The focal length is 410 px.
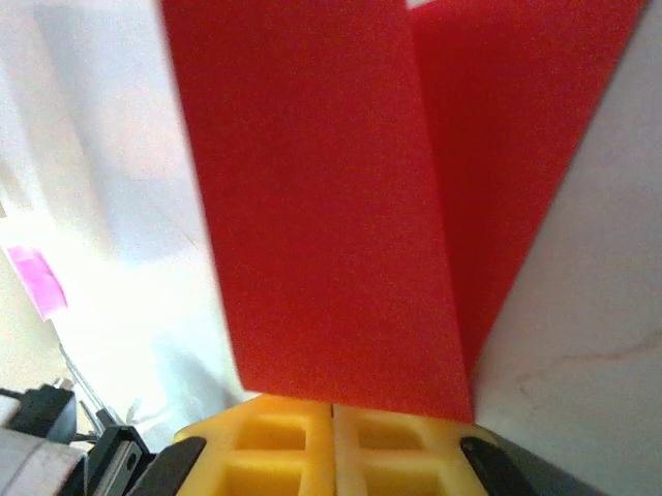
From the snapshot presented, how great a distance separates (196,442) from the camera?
62mm

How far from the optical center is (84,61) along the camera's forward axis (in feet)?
0.462

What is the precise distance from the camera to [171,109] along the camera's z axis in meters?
0.106

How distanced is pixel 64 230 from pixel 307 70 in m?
0.286

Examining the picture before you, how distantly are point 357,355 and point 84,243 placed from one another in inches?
9.18

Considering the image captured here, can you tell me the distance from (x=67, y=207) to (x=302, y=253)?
0.773ft

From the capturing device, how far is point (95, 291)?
27.0 cm

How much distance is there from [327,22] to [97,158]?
14.9 centimetres

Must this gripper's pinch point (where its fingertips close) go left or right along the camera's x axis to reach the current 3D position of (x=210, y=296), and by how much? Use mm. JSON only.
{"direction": "left", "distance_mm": 39}

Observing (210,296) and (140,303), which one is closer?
(210,296)

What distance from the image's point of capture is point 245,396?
0.454 ft

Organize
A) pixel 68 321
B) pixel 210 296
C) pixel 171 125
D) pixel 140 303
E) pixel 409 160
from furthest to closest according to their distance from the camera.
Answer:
pixel 68 321 → pixel 140 303 → pixel 210 296 → pixel 171 125 → pixel 409 160

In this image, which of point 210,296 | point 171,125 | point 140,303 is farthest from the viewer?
point 140,303

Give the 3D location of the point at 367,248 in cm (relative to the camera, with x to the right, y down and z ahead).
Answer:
(0.6, 0.0, 6.1)

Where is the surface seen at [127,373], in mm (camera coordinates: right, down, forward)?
(-144, 90, 290)

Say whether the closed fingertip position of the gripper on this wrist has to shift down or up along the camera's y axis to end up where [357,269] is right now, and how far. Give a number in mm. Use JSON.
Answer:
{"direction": "up", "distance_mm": 30}

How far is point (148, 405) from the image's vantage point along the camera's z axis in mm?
276

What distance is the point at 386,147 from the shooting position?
0.180 ft

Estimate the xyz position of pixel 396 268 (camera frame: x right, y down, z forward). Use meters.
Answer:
(0.010, 0.003, 0.060)

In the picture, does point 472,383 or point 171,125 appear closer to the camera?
point 472,383

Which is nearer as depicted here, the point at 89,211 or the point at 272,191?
the point at 272,191

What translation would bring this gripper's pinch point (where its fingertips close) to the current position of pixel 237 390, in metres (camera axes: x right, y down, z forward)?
(-0.033, 0.016, 0.048)

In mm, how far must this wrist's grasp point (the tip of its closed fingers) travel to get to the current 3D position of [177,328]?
97

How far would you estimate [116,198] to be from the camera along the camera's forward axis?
16.8 centimetres

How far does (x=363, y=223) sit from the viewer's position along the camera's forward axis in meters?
0.060

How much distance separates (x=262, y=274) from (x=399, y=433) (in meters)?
0.037
